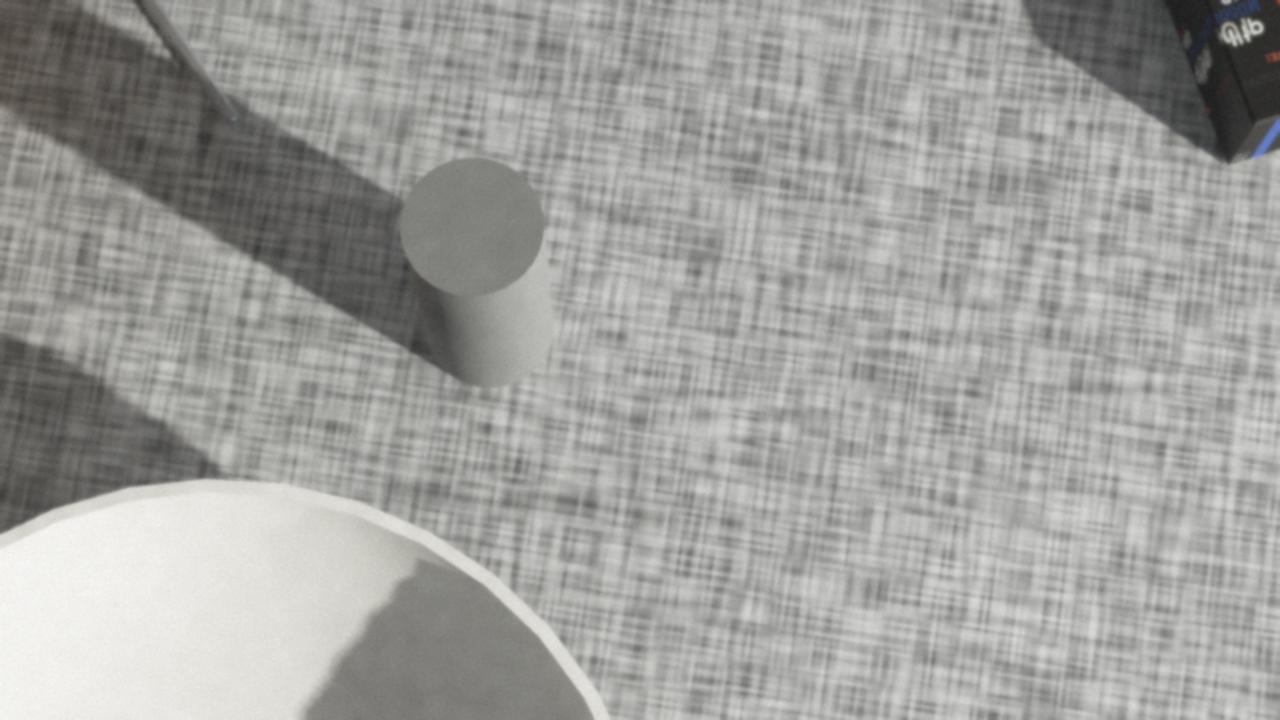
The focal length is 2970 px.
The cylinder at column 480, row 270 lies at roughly 0.627 meters from the camera.
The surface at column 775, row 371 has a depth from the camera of 0.710 meters.
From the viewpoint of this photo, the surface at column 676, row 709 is 0.691 meters away.
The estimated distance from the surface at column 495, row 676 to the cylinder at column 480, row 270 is 0.098 meters.
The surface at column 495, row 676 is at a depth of 0.665 meters.
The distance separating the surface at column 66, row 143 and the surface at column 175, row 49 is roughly 0.035 meters.
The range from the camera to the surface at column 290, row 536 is 0.664 meters.
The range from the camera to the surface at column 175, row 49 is 0.727 meters.
